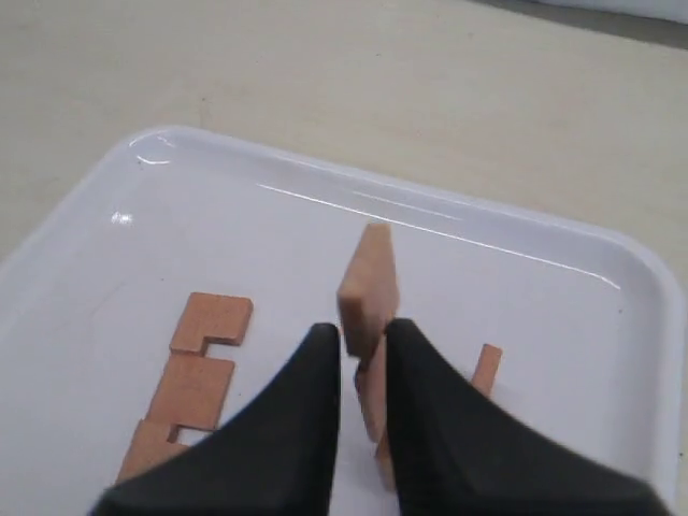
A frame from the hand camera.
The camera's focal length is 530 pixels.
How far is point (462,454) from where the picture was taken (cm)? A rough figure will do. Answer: about 6 centimetres
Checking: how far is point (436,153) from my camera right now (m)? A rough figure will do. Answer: about 0.27 metres
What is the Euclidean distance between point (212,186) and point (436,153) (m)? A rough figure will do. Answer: about 0.11 metres
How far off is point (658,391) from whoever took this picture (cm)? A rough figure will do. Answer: about 18 centimetres
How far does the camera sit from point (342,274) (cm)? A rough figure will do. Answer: about 22 centimetres
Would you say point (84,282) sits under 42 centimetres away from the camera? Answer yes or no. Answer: yes
